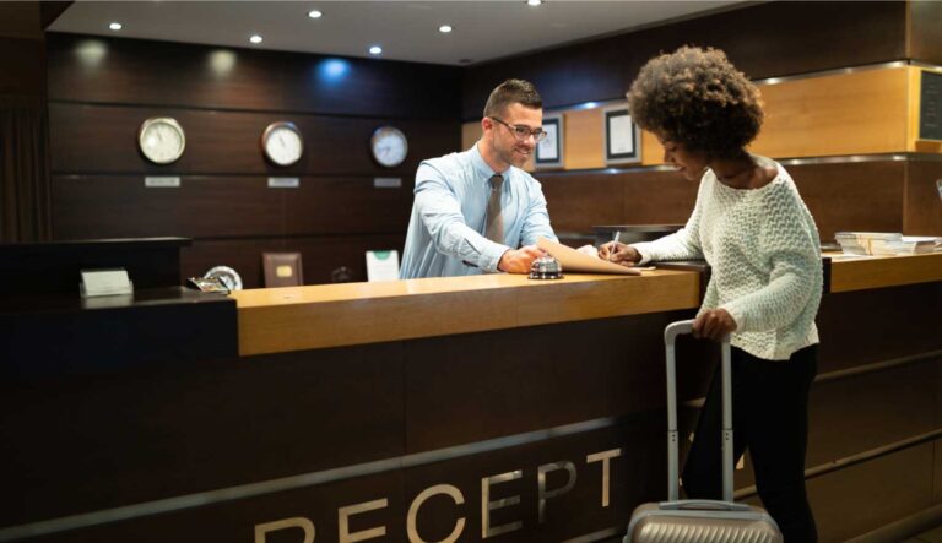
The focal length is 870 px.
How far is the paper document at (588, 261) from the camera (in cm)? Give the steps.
Edge pixels: (537, 241), (638, 275)
Real span ≈ 28.3 cm
Apparent span = √((638 - 537)² + (275 - 241)²) = 107 px
Distance from the camera = focal length × real span / apparent span = 870 × 28.3 / 107 = 230.1 cm
